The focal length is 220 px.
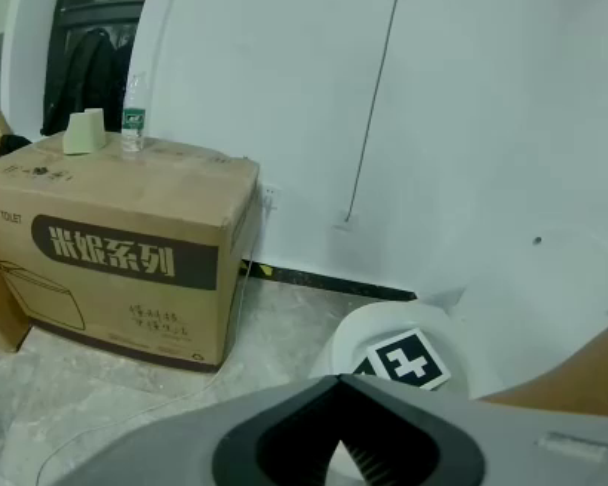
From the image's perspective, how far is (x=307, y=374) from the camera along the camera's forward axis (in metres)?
0.71

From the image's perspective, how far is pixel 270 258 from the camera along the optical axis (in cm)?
104.3

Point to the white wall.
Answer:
[442, 71]

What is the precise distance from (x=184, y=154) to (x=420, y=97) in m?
0.80

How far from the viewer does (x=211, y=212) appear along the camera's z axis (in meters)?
0.38

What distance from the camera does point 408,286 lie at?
1.15m

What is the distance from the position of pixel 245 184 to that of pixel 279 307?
0.59 metres

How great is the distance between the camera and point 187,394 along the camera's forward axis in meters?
0.55

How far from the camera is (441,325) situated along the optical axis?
0.47 meters

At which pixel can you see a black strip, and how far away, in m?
[326, 283], 1.098 m

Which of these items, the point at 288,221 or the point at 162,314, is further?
the point at 288,221

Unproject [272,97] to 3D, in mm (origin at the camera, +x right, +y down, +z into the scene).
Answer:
(-115, -496, 706)

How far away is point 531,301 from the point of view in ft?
1.17

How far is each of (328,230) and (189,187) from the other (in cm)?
63.6

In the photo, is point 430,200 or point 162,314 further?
point 430,200

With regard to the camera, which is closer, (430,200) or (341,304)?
(430,200)

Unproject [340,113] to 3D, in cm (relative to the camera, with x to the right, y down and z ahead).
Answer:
(11.7, -45.6, 73.1)

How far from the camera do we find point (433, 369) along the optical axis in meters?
0.17

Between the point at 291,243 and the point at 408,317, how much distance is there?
25.02 inches
